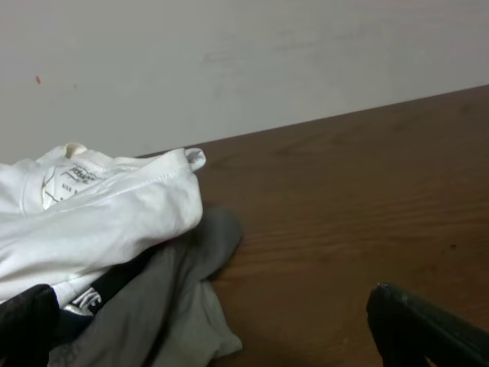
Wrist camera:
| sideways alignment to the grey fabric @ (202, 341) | left by 9 mm |
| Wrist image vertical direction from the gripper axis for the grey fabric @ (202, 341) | down |
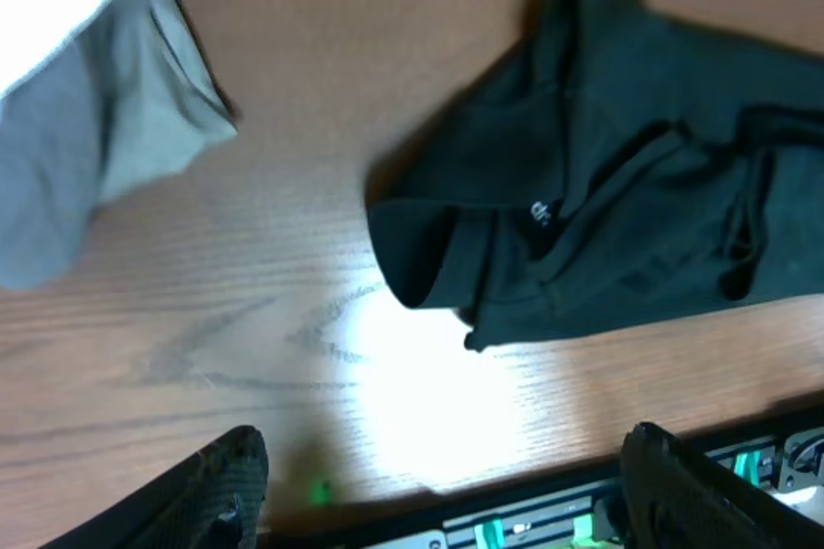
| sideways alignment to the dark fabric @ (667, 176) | right by 138 mm |
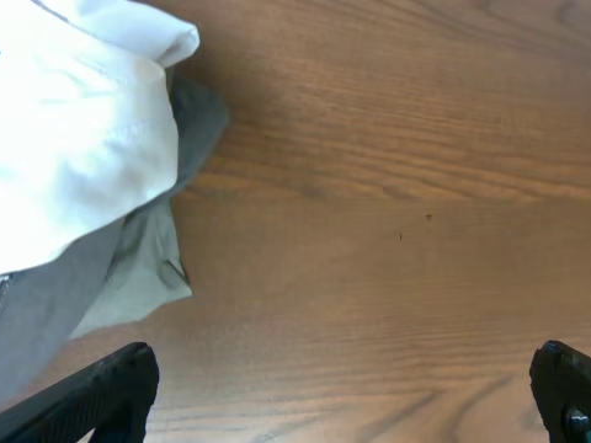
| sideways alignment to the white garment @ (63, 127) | left by 127 mm |
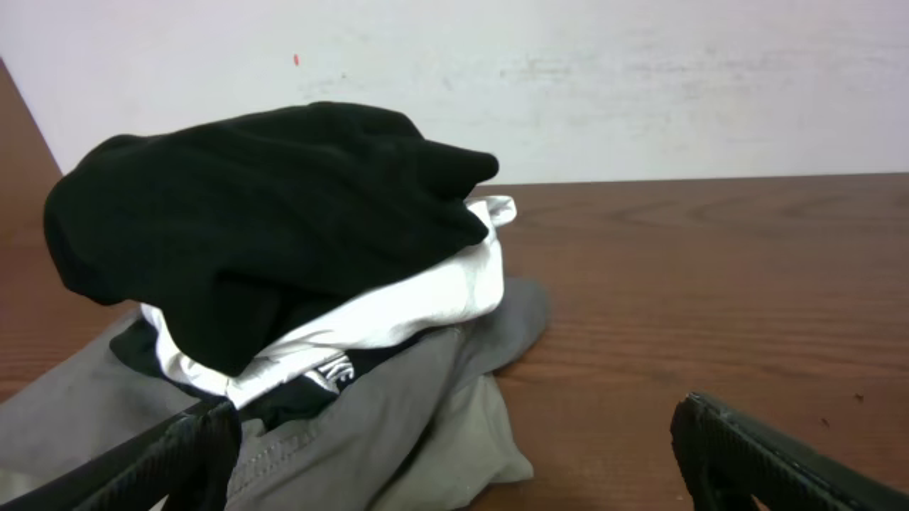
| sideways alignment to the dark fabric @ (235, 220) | left by 91 mm |
